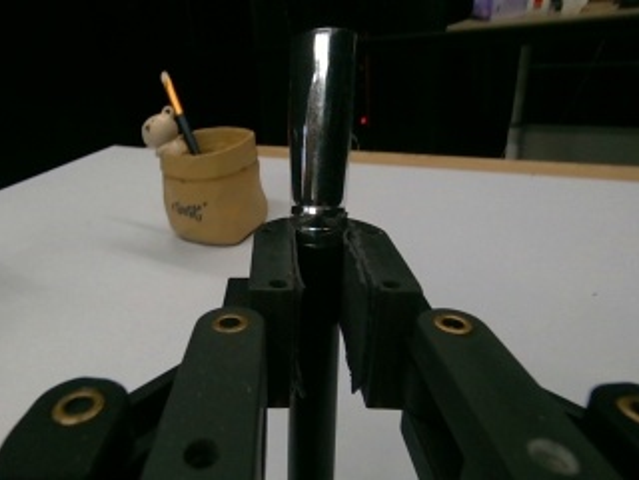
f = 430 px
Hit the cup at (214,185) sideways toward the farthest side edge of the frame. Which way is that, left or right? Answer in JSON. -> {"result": "right"}
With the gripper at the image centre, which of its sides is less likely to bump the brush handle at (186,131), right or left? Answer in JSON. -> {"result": "right"}
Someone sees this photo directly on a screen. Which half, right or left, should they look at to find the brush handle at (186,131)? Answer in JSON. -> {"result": "left"}
